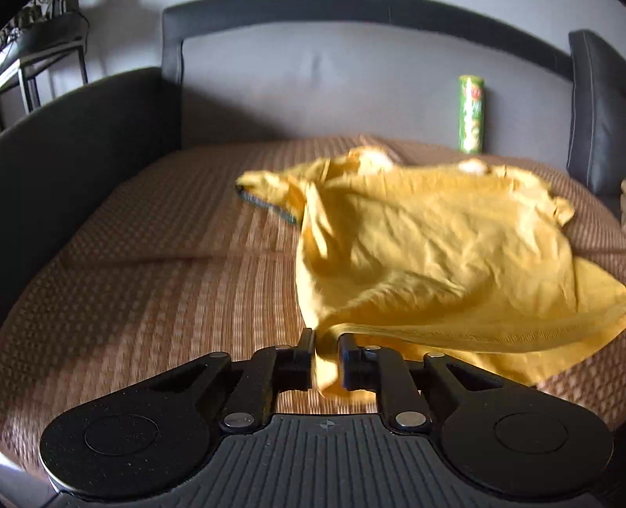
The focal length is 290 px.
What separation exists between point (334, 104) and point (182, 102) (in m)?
0.430

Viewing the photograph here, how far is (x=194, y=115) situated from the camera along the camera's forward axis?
68.5 centimetres

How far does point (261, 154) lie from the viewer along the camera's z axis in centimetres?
54.9

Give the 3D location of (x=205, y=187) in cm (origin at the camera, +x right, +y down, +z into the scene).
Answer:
(-19.2, -11.9, 44.2)

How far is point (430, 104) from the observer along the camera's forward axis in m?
0.687

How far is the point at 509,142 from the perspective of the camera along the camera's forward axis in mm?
729

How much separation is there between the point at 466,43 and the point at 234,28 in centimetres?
65.5

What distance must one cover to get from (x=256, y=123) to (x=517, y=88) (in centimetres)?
81.9

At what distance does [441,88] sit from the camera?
660mm

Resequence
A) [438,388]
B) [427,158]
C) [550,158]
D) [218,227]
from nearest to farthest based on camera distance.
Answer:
[438,388]
[218,227]
[427,158]
[550,158]

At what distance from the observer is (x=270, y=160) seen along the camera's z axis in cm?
52.8

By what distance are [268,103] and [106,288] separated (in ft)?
2.050

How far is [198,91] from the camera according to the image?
25.56 inches

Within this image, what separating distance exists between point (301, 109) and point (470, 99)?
0.458m

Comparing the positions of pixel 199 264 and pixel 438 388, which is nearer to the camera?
pixel 438 388

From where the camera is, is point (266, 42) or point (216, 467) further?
point (266, 42)

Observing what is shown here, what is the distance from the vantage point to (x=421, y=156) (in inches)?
22.53

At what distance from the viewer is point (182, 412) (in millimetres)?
56

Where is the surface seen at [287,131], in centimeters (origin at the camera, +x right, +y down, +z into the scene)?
(-9.3, -34.7, 72.8)

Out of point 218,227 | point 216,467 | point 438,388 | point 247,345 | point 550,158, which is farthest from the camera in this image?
point 550,158

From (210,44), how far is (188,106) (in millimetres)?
191

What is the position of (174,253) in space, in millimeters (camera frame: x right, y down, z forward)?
(-179, -8, 320)

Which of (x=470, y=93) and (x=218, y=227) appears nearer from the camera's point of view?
(x=218, y=227)
